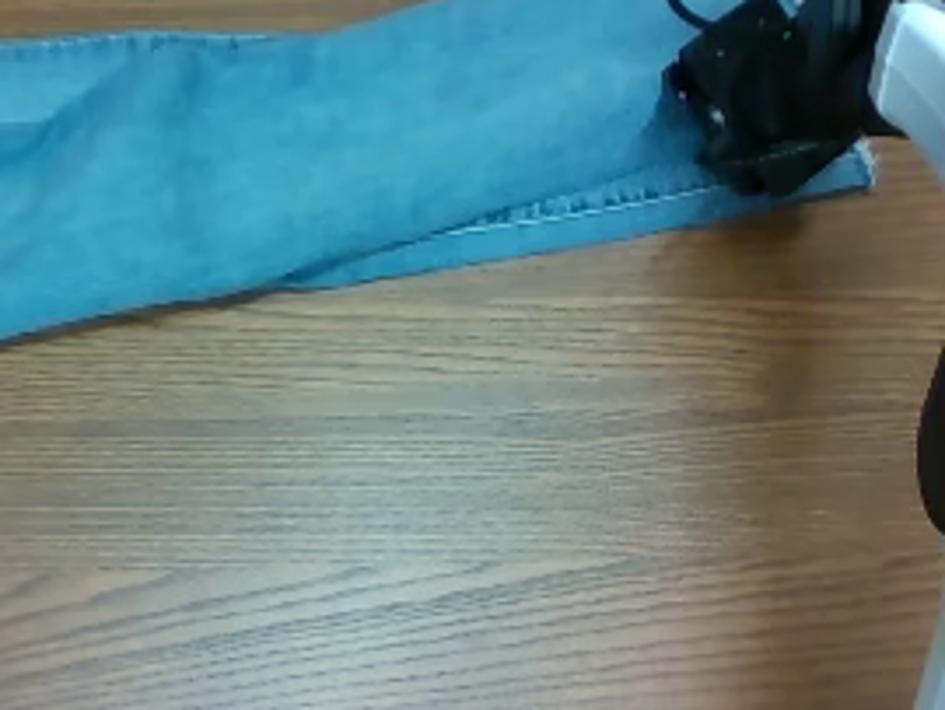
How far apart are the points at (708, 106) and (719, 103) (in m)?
0.007
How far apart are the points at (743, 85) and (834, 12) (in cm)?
14.6
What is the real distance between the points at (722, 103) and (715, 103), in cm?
0.4
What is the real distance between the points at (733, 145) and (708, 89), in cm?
3.6
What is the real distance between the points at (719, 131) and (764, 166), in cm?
3.2
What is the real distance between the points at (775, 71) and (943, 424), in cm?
30.8
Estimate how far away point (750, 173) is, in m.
0.91
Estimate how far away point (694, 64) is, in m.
0.88
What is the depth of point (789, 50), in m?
0.85
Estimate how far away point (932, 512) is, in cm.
59.9
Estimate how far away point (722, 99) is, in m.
0.89
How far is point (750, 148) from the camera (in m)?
0.89
